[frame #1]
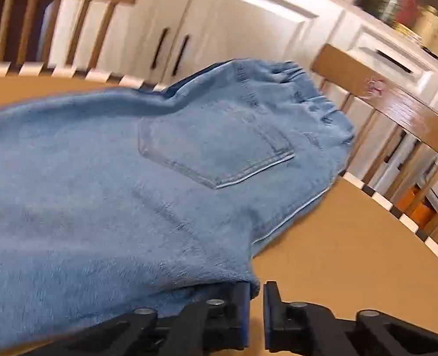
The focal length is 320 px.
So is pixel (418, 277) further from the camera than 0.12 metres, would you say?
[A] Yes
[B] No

A

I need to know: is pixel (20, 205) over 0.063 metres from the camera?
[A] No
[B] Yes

B

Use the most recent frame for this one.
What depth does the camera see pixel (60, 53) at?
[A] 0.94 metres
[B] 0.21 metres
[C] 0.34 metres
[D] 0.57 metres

A

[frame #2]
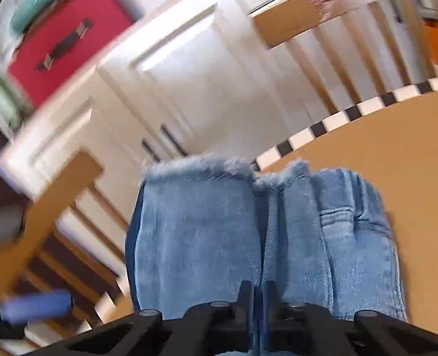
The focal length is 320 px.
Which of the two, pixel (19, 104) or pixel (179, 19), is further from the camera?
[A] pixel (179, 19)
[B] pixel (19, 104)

B

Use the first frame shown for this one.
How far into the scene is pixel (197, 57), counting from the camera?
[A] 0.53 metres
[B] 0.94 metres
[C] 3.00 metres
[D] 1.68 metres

B

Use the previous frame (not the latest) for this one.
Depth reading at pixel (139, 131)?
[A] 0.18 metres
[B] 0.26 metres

B

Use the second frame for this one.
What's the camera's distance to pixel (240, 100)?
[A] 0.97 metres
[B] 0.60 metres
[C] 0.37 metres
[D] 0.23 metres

A

